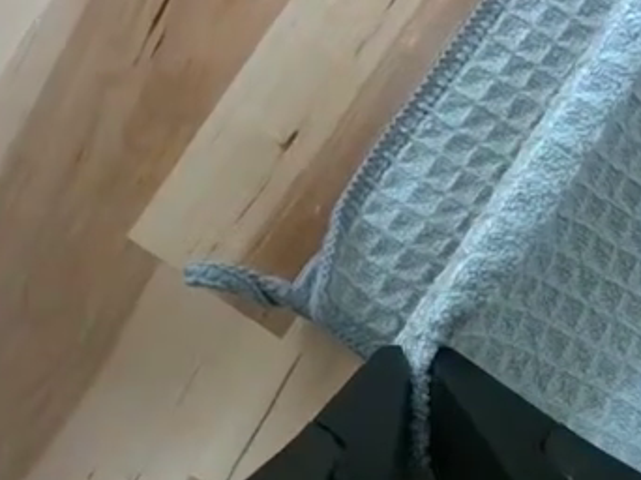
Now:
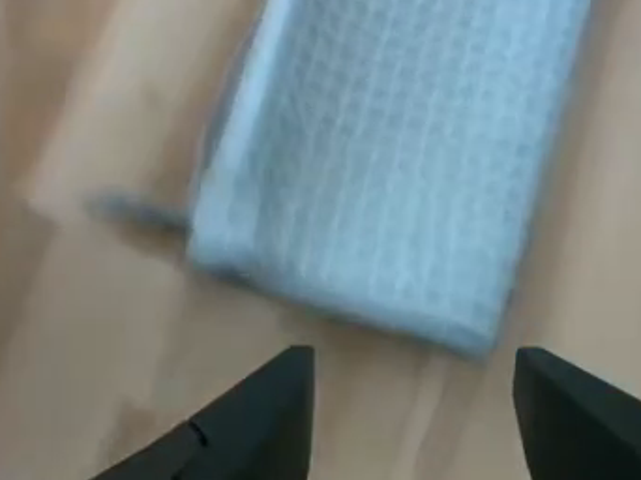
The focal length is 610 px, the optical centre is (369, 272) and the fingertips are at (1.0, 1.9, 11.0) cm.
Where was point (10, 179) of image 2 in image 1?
[120, 217]
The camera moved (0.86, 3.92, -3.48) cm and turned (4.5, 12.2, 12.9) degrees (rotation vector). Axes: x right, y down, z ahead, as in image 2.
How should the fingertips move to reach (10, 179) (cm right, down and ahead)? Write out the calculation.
Match in image 1: (120, 217)
Lens distortion: small
With the camera's turn undone = (120, 217) rotated by (-4.5, -12.2, -12.9) degrees = (-49, 341)
Disparity in y = 341 - 179 = 162 px
Pixels from centre = 341 - 272 = 69 px
Depth = (focal length * move down - pixels from centre * move ahead) / disparity = (610 * 3.92 - 69 * (-3.48)) / 162 = (2391.2 - (-240.12)) / 162 = 2631.32 / 162 = 16.2 cm
Right of the camera ≈ -9.7 cm
Down from the camera ≈ -2.5 cm
From the fingertips = (right, down, depth) - fingertips = (-9.7, -2.5, 16.2) - (1.0, 1.9, 11.0) = (-10.7, -4.4, 5.2) cm
Would closing now pinch that exact spot? no
